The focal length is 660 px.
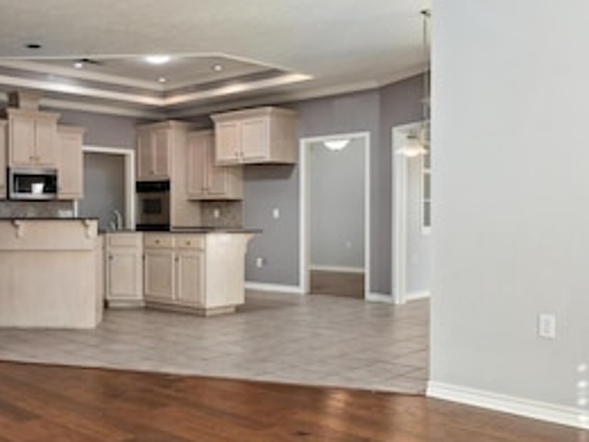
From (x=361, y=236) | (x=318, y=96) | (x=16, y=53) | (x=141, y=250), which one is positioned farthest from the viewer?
(x=361, y=236)

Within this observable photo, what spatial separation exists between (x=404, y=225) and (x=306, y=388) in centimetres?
475

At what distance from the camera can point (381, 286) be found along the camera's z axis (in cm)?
874

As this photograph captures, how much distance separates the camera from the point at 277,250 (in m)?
9.58

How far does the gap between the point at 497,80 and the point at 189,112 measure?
21.9 feet

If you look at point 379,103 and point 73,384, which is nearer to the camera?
point 73,384

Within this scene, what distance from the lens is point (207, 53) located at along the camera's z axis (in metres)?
6.49

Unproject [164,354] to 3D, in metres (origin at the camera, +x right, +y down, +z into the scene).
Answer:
(-1.01, 1.03, 4.95)

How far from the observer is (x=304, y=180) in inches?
370

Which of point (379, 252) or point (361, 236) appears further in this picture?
point (361, 236)

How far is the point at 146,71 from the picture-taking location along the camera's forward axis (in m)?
7.94

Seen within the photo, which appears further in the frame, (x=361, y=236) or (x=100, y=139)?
(x=361, y=236)

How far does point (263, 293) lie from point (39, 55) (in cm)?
465

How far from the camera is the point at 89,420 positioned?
10.5 feet

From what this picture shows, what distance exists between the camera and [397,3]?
17.9 ft

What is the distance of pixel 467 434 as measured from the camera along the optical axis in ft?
11.2

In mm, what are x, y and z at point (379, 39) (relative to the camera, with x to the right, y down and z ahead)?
(726, -1698, 6612)

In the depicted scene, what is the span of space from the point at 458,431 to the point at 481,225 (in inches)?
45.4

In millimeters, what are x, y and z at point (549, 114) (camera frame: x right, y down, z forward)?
(1236, -536, 3780)

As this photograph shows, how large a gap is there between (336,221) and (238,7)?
732cm

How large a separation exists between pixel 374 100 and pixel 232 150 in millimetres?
1941

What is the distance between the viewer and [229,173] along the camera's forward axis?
9.61 meters

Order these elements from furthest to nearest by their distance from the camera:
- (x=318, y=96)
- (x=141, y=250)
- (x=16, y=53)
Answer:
(x=318, y=96) → (x=141, y=250) → (x=16, y=53)
